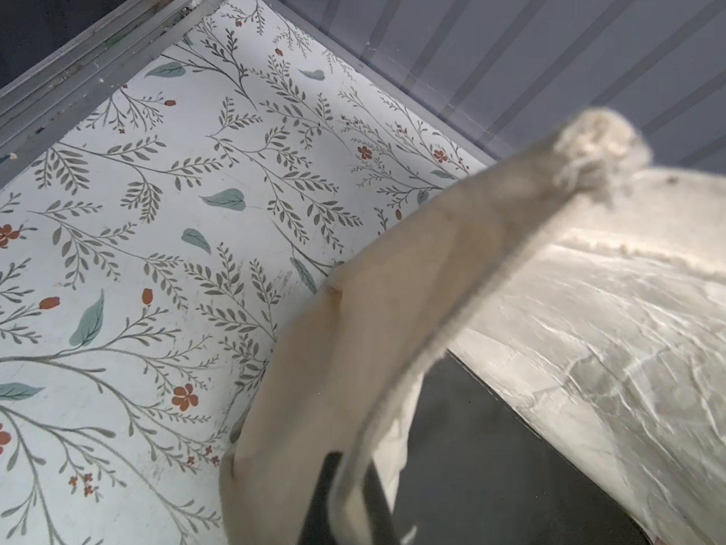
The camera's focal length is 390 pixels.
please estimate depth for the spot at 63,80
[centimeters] The camera is 30.3 centimeters from the spot at 63,80.
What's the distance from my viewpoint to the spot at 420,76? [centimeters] Looks like 44.0 centimeters.
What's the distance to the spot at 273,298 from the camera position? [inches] It's roughly 11.0 inches from the lens.
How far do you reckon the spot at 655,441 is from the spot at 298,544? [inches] Looks like 9.8 inches.
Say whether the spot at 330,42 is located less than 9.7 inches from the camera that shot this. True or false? False.
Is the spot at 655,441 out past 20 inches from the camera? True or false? False.
